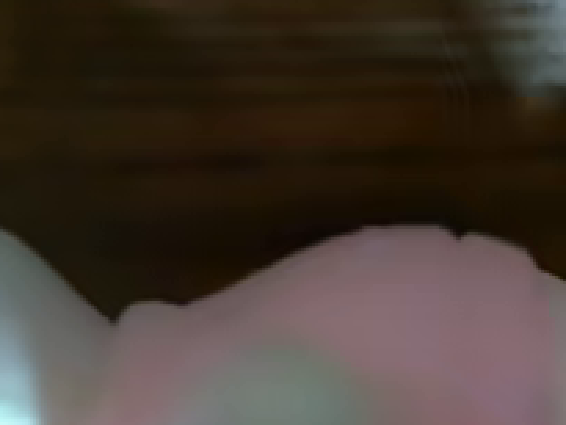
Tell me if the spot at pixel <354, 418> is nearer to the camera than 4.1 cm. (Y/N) N
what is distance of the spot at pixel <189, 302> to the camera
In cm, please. 10.0 cm
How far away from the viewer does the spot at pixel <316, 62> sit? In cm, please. 8.1 cm
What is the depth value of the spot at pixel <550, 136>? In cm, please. 8.8 cm
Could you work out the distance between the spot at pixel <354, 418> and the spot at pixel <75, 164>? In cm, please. 3.6 cm
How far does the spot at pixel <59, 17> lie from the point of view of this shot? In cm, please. 7.6 cm
